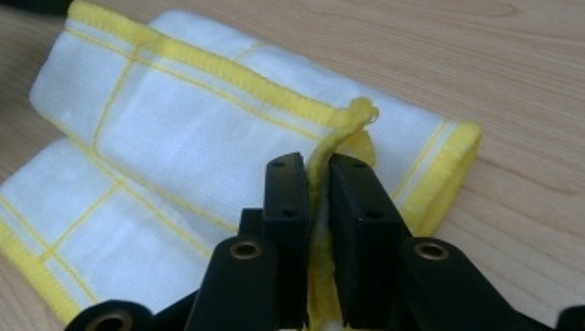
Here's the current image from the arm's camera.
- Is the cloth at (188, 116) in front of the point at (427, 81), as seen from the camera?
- yep
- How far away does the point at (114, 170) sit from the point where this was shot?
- 127mm
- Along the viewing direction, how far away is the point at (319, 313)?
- 91mm
